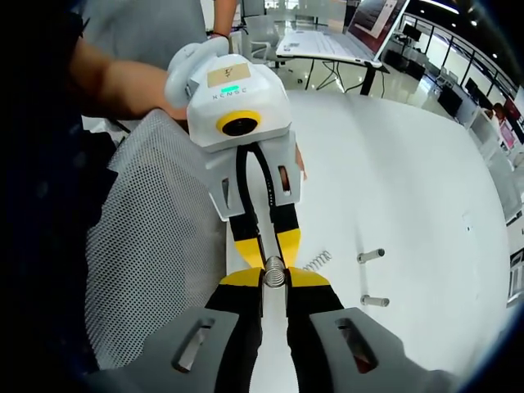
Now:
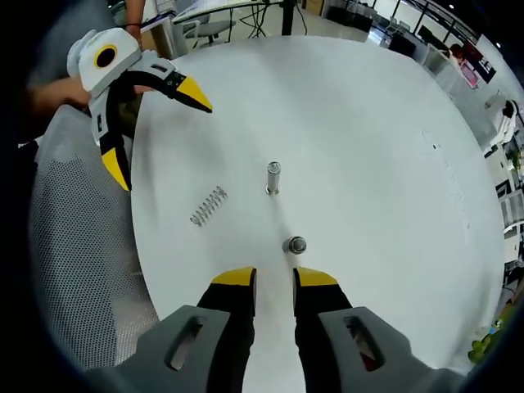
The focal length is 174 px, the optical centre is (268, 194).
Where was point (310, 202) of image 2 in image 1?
[383, 273]
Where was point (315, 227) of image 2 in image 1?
[382, 291]
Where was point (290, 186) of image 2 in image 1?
[373, 259]
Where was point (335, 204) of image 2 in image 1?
[397, 276]
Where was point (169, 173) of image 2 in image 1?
hidden
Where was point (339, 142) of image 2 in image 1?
[408, 226]
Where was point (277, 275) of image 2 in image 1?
hidden
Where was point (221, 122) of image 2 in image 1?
[328, 188]
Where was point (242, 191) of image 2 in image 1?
[341, 258]
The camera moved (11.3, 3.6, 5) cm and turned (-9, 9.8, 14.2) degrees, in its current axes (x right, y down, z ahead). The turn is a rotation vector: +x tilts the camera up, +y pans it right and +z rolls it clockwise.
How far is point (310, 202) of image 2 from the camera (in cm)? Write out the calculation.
Match in image 1: (383, 273)
Lens distortion: too large to triangulate
Estimated depth ≈ 20.3 cm
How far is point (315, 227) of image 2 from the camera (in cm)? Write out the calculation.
Match in image 1: (382, 291)
Lens distortion: too large to triangulate
Estimated depth ≈ 19.3 cm
